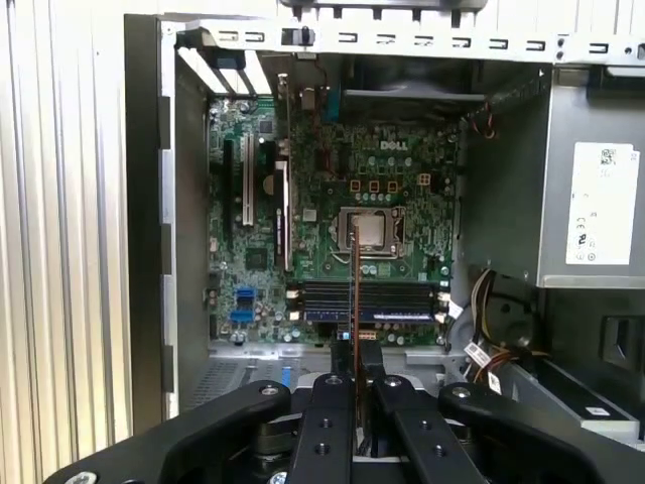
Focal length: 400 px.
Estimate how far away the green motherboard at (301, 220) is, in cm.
39.8
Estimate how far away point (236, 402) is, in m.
0.102
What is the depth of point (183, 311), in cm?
33.4
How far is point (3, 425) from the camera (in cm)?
42.5
